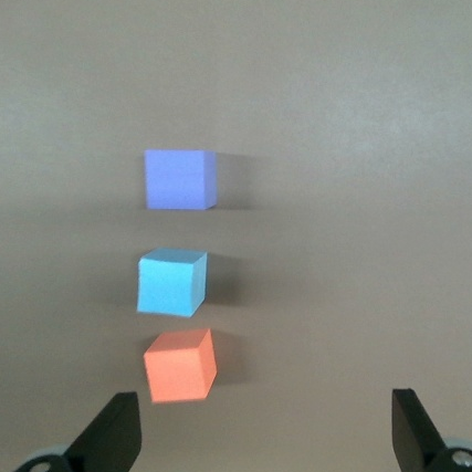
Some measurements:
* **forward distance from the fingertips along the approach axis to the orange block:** 30.0 centimeters
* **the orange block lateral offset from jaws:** Left: 11.4 centimeters
